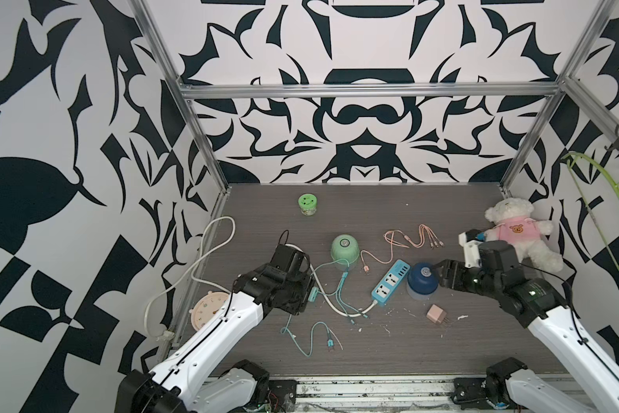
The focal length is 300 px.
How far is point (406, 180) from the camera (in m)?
1.259
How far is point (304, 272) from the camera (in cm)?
69.6
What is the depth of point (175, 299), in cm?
94.6
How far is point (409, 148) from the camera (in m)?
1.135
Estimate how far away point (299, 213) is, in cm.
111.6
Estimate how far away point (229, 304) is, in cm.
51.0
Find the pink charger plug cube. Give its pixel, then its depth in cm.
(436, 314), 86.5 cm
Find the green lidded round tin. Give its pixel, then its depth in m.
(308, 203), 1.099 m
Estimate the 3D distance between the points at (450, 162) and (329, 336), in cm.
80.4
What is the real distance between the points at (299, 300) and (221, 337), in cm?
25.7
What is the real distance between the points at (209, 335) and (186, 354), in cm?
3.8
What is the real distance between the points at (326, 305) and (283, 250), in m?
0.343
